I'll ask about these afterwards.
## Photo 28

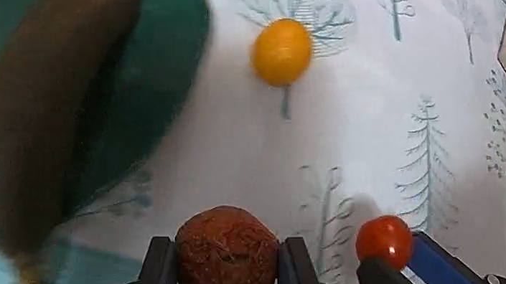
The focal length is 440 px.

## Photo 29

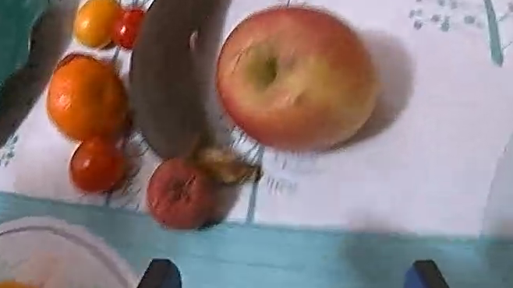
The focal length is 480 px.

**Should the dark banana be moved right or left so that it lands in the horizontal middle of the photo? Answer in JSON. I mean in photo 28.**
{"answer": "right"}

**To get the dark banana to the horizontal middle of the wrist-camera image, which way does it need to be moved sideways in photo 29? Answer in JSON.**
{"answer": "right"}

